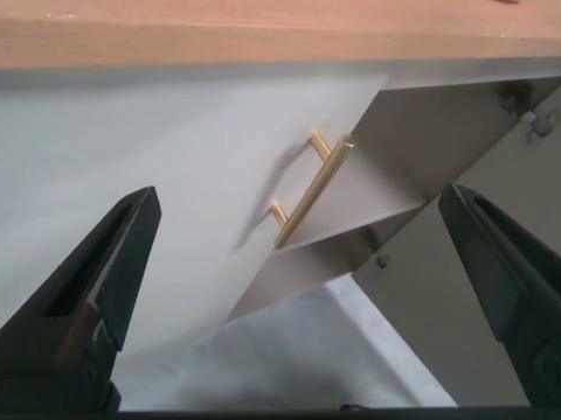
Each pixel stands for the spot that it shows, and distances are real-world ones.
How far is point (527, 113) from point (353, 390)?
0.707 meters

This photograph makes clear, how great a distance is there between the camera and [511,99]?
571mm

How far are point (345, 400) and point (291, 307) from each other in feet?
0.841

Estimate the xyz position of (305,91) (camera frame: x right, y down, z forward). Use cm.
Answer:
(1.6, -7.6, 24.6)

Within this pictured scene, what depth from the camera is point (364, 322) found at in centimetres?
102.1

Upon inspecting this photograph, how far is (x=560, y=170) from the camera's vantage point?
55.8 centimetres

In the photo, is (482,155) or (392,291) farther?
(392,291)

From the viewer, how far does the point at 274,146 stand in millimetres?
280

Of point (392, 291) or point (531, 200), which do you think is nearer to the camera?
point (531, 200)

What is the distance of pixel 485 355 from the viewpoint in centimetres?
75.8

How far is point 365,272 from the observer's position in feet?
3.028

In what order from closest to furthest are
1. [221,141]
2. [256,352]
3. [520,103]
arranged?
[221,141]
[520,103]
[256,352]

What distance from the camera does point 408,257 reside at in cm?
81.9

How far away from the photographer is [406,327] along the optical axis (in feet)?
2.906

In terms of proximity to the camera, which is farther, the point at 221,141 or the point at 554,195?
the point at 554,195

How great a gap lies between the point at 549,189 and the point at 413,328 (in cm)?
43.5

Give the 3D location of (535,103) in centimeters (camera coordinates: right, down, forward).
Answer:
(36.4, -15.3, 54.7)

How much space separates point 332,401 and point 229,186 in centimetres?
77.7

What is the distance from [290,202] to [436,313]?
0.584m

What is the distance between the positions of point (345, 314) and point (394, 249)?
0.875ft

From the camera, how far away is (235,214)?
0.345 m

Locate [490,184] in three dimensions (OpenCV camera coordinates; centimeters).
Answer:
(35.2, -4.2, 64.3)

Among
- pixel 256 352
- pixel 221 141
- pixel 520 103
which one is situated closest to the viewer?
pixel 221 141
